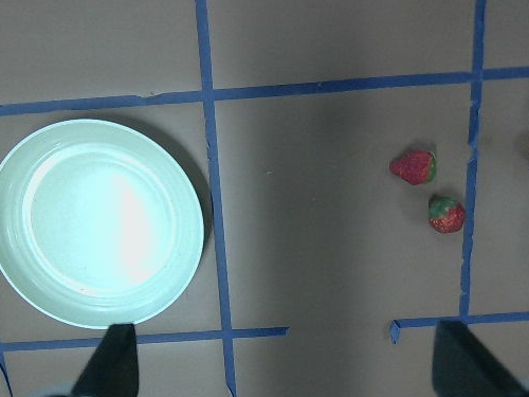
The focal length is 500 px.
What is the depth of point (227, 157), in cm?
45.3
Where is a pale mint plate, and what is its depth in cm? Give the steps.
Position in the image: (95, 217)
Edge pixels: (94, 120), (94, 327)
Size in pixels = 327 - 120 = 207 px
True size ≈ 19.6 cm
Distance from the camera = focal length * true size / size in pixels = 500 * 19.6 / 207 = 47.3 cm
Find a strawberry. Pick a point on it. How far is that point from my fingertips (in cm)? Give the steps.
Where the fingertips would meet: pixel (284, 336), depth ≈ 15.9 cm
Strawberry: pixel (415, 167), depth ≈ 43.0 cm
Forward = object depth - fingertip depth = 43.0 - 15.9 = 27.1 cm
Right of the fingertips ≈ 13.3 cm
Down from the fingertips ≈ -8.0 cm
Total distance = sqrt(forward^2 + right^2 + down^2) = sqrt(27.1^2 + 13.3^2 + (-8.0)^2) = 31.2 cm
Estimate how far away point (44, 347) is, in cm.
50.6
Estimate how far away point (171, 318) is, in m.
0.497
